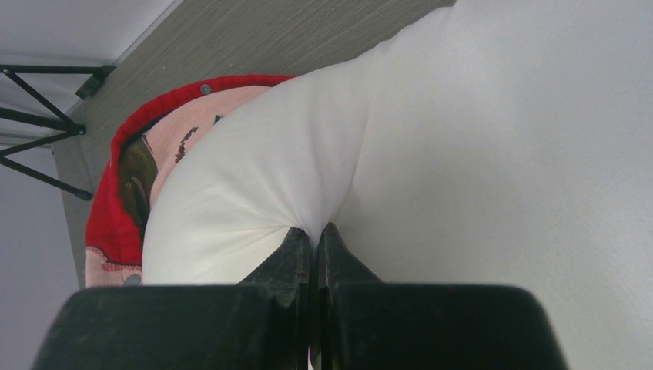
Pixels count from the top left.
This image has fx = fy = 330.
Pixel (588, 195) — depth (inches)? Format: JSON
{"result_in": 7.0}

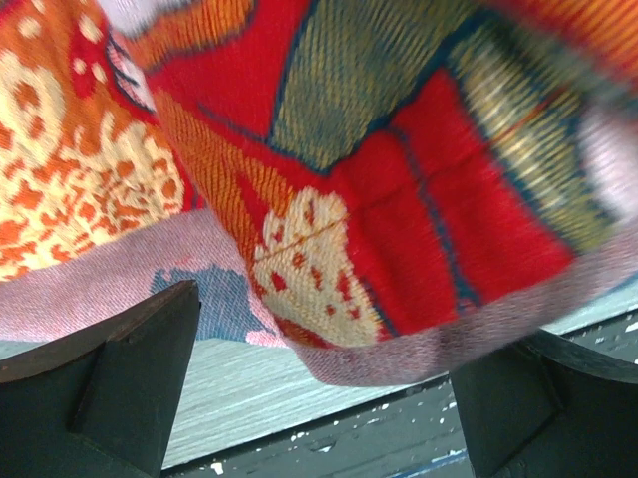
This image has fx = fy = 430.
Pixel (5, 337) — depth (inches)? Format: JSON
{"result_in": 8.9}

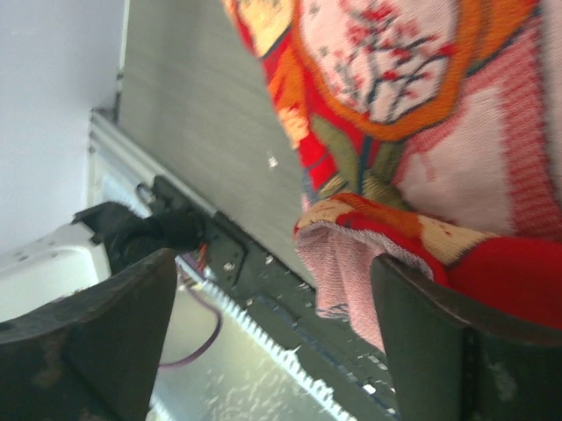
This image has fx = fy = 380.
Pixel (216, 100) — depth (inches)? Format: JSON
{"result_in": 18.1}

